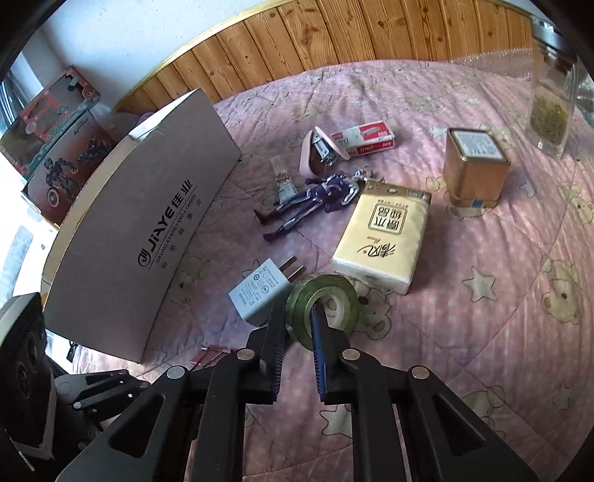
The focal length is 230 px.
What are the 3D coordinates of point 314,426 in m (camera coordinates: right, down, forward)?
(0.011, 0.110, 0.112)

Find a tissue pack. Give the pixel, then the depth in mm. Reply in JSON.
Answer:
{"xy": [382, 241], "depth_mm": 136}

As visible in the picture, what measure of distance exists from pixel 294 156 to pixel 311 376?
9.03 inches

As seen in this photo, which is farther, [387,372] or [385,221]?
[385,221]

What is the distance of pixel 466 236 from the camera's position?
13.8 centimetres

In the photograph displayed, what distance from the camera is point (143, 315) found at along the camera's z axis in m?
0.188

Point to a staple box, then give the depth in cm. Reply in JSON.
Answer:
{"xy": [366, 139], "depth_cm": 20.8}

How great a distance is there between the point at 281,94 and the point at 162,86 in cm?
48.1

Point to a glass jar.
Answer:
(553, 111)

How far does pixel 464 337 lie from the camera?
107 mm

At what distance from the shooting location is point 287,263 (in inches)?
7.02

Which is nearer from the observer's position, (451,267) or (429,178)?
(451,267)

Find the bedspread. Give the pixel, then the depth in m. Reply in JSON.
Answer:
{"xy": [483, 297], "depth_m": 0.113}

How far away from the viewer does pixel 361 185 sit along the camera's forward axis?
0.195 meters

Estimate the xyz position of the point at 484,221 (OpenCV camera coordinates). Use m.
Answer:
(0.150, -0.023, 0.136)

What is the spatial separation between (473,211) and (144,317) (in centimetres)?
32.0

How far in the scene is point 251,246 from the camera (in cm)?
20.5

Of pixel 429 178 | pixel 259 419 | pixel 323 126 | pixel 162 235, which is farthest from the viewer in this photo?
pixel 323 126

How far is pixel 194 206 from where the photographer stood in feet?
0.788

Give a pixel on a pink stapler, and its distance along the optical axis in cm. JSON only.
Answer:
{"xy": [319, 156], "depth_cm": 20.7}

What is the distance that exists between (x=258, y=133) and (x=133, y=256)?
0.846 ft

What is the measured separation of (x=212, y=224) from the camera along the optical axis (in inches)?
9.55

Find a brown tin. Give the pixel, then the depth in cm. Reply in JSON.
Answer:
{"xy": [475, 167], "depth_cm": 11.9}
